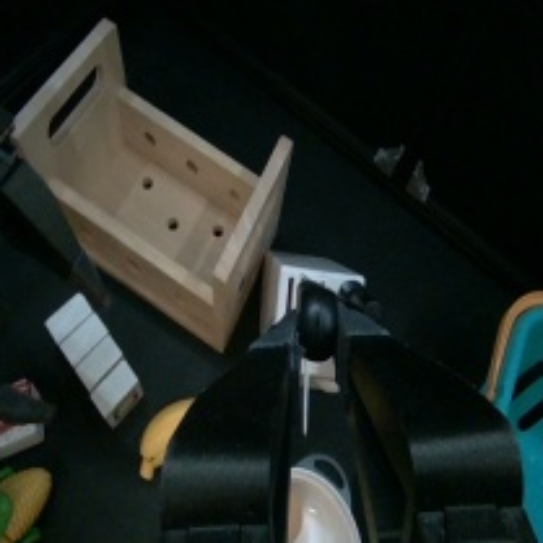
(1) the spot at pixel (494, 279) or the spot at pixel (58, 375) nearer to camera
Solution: The spot at pixel (58, 375).
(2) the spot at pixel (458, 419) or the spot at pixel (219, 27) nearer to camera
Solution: The spot at pixel (458, 419).
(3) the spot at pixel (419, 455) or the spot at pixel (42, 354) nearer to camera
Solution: The spot at pixel (419, 455).
